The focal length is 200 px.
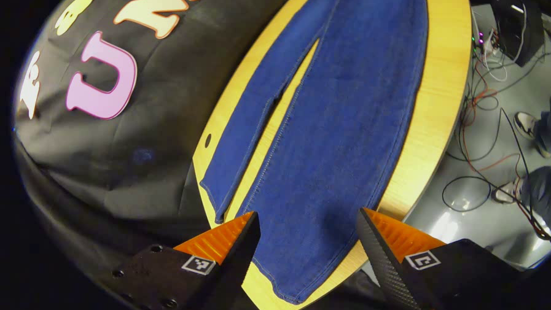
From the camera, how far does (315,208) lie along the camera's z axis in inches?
8.73

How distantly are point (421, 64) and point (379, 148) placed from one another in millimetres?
114

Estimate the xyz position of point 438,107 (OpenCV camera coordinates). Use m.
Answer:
(0.145, -0.045, 0.126)

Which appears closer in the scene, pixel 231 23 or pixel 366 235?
pixel 366 235

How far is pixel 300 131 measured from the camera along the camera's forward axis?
11.24 inches

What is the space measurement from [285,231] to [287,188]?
0.226 feet

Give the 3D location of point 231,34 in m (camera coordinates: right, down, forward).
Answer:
(-0.186, -0.511, 0.604)

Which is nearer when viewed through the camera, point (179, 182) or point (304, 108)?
point (304, 108)

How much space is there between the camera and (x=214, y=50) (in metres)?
0.614

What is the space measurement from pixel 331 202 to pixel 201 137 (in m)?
0.691

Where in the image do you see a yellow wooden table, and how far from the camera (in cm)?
[443,69], 12.0 cm

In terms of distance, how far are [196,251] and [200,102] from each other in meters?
0.722

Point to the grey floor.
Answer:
(476, 204)

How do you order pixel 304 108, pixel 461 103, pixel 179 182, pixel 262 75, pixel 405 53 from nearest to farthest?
1. pixel 461 103
2. pixel 405 53
3. pixel 304 108
4. pixel 262 75
5. pixel 179 182

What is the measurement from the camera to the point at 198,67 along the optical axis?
24.58 inches

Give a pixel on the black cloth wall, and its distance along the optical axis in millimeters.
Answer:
(157, 94), 593 millimeters

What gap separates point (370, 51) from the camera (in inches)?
8.02

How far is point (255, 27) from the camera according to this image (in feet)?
2.057

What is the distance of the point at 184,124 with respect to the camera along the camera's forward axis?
2.355ft

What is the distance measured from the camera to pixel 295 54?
366mm
